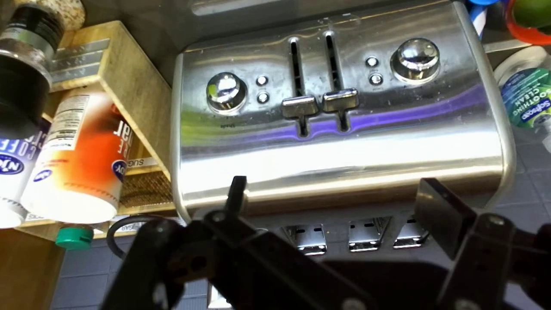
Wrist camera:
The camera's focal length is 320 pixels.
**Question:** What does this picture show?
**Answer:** A robot gripper reaches toward a counter with a shiny metal toaster, a wooden rack of containers on the left and some bottles on the right.

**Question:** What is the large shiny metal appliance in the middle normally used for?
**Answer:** Toasting bread

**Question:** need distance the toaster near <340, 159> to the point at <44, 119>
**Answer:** Approximately 30.7 cm.

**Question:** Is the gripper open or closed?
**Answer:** The gripper is open.

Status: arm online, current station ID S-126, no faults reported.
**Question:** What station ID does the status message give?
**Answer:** The station ID is S-126.

